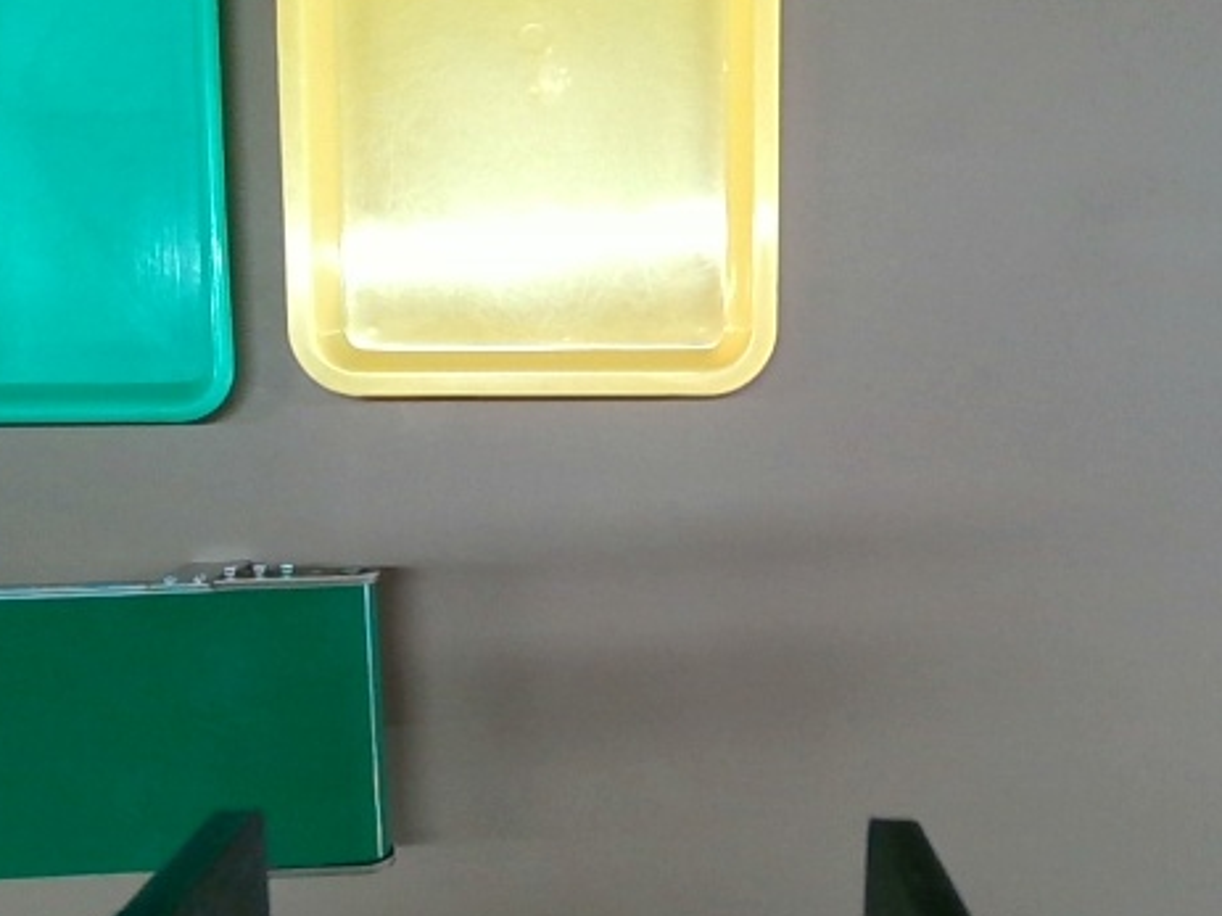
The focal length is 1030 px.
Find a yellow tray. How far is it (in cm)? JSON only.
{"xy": [526, 19], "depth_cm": 56.1}
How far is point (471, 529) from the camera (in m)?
0.59
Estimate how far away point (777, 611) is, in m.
0.60
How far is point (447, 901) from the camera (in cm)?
61.1
